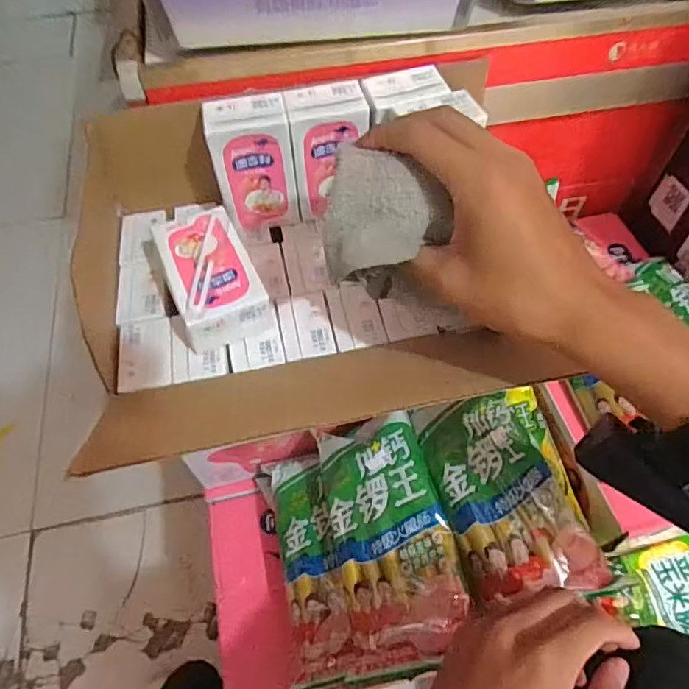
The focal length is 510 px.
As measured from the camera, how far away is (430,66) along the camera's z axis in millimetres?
422

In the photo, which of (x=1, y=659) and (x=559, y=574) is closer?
(x=559, y=574)

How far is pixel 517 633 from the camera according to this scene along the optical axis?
279 millimetres

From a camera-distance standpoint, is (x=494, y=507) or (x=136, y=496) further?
(x=136, y=496)

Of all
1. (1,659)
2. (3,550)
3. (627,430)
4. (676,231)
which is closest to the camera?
(627,430)

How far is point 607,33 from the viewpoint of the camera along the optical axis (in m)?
0.45

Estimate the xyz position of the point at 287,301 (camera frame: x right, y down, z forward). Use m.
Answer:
(-0.048, -0.037, 0.433)

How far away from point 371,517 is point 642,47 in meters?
0.48

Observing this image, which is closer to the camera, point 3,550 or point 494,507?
point 494,507

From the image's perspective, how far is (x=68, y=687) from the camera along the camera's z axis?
0.77 meters

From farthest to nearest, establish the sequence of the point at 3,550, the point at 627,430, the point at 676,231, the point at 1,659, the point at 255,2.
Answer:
1. the point at 3,550
2. the point at 1,659
3. the point at 676,231
4. the point at 255,2
5. the point at 627,430

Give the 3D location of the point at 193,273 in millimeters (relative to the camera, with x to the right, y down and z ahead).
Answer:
(-116, -55, 392)

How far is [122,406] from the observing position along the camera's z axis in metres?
0.36

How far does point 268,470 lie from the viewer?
0.52m

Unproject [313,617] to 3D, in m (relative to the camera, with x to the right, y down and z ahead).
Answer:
(-0.027, 0.242, 0.451)

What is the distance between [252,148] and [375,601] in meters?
0.37

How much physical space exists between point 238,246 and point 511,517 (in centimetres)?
30.5

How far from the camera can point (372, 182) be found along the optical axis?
0.898 feet

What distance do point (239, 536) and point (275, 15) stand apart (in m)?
0.48

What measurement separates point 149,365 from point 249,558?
0.842 feet

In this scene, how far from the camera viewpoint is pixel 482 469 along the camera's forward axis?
16.33 inches

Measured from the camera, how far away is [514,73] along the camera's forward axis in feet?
1.50

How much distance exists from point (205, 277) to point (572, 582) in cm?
36.1
